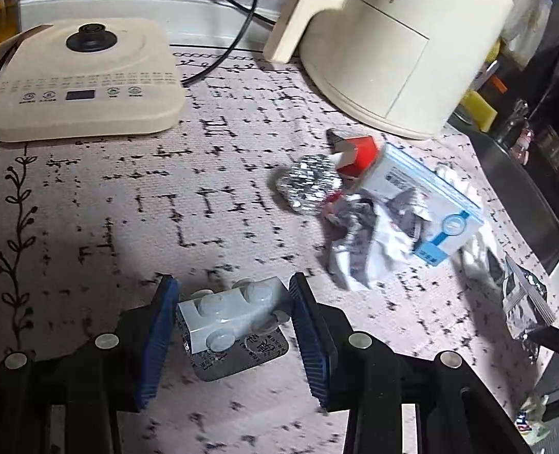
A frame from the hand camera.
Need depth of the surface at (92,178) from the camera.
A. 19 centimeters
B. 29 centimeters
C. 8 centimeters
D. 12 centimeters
A. 19 centimeters
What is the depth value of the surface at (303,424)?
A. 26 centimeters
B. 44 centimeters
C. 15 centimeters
C. 15 centimeters
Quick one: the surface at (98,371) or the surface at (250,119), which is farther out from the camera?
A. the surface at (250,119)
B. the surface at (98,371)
A. the surface at (250,119)
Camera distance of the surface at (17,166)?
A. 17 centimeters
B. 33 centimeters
A. 17 centimeters
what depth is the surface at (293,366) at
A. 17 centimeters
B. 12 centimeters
A. 17 centimeters
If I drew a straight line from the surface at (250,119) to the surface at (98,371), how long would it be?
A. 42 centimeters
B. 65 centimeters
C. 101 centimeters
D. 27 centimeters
D. 27 centimeters
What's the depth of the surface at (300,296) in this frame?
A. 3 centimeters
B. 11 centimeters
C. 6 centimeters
B. 11 centimeters
